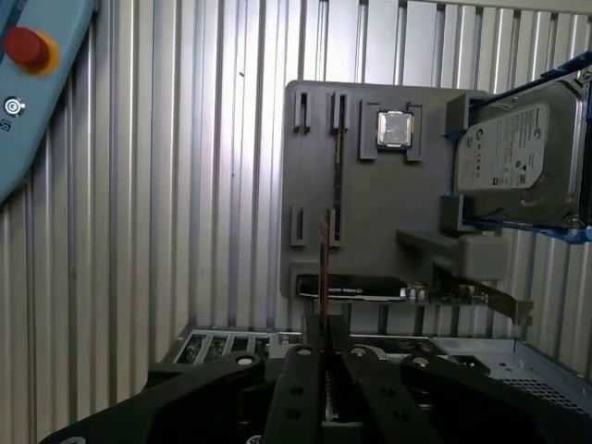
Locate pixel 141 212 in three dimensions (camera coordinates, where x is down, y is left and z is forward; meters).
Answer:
(-0.014, 0.154, 0.359)

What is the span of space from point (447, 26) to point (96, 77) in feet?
1.140

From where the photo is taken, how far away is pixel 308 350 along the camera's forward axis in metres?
0.117

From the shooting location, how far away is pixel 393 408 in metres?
0.078

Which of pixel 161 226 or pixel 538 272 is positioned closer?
pixel 161 226

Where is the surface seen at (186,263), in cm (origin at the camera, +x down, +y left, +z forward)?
(3.7, 11.1, 36.6)

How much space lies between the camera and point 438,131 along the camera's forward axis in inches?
14.24

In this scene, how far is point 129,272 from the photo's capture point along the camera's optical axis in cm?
36.5

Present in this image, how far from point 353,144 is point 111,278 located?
27.5 centimetres

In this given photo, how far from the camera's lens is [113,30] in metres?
0.345

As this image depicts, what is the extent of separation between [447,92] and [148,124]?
295 mm

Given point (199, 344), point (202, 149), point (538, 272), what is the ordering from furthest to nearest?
point (538, 272) > point (202, 149) > point (199, 344)

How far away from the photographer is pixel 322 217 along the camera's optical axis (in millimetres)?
363

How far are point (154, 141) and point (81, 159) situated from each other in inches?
2.82

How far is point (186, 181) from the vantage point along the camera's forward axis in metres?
0.360

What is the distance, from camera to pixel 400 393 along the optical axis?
0.084 m

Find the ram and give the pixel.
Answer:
(324, 264)

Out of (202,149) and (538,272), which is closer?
(202,149)
